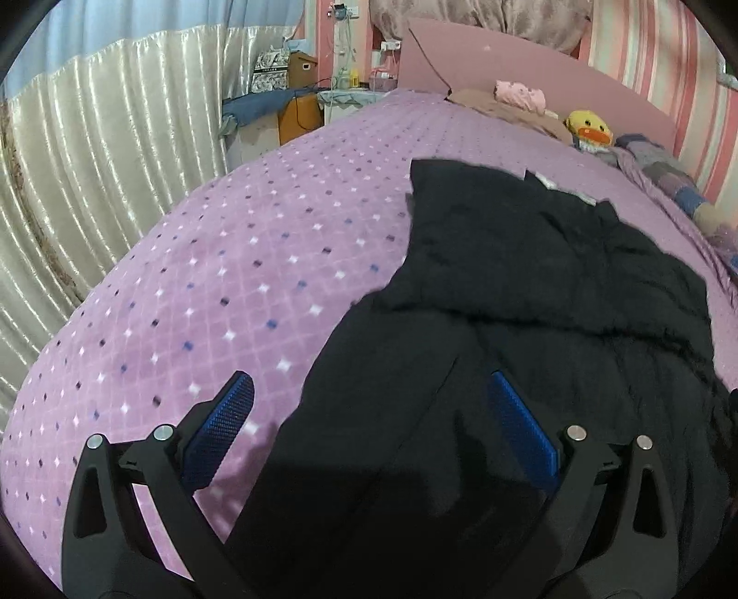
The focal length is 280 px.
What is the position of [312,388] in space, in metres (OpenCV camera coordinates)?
(-0.030, 0.048, 0.147)

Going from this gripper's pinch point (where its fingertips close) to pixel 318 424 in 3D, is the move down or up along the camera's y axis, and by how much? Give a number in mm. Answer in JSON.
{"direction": "down", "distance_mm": 27}

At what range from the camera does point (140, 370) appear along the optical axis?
0.572ft

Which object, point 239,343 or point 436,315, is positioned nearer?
point 436,315

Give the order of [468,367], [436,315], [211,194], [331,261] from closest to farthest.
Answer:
[468,367] → [436,315] → [331,261] → [211,194]

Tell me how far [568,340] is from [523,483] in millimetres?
104

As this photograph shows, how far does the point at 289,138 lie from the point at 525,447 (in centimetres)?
185.5

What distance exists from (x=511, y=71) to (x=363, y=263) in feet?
5.49

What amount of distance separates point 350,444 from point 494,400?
68 millimetres

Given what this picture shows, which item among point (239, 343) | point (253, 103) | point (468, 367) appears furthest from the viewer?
point (253, 103)

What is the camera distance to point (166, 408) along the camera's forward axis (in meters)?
0.16

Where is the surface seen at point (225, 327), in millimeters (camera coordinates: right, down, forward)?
(-116, 24, 211)

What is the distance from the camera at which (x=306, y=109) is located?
141.9 centimetres

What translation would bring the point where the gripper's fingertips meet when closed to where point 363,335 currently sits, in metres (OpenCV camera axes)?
(-0.003, -0.012, 0.040)

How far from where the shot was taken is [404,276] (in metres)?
0.19

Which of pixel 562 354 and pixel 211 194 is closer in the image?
pixel 562 354

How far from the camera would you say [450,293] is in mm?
178

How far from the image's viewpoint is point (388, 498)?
10.5 centimetres

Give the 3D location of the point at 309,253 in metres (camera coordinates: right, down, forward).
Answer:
(-0.058, -0.044, 0.278)

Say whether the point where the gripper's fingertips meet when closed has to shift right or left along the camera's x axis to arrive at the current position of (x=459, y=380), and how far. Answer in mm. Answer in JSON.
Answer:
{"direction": "right", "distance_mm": 49}

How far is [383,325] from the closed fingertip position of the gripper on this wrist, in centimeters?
4.8

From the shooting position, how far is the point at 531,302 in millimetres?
170

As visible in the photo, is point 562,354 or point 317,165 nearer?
point 562,354

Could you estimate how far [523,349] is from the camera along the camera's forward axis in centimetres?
15.9

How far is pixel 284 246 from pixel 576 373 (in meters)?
0.28

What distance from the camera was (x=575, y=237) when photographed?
205mm

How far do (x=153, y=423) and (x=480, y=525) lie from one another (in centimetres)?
21.4
